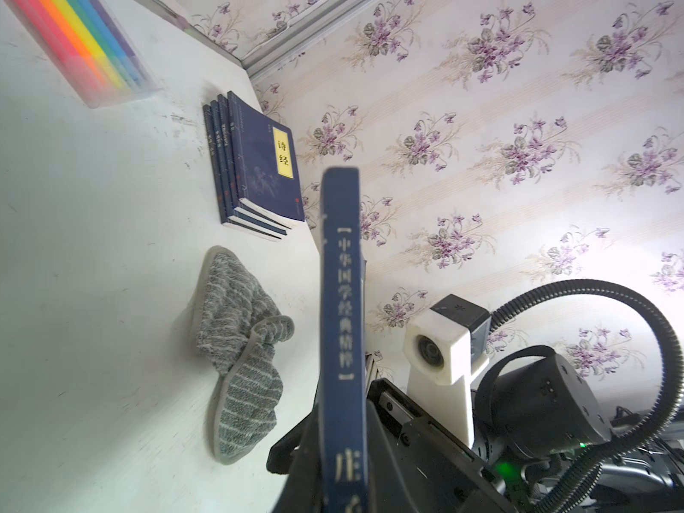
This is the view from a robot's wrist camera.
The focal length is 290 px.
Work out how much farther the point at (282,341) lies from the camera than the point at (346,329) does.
34.6 cm.
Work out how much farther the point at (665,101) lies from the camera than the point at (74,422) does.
33.7 cm.
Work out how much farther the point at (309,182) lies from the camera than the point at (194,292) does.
41.0 cm.
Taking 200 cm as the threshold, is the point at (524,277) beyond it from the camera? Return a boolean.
False
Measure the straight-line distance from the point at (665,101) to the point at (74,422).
94.7 cm.
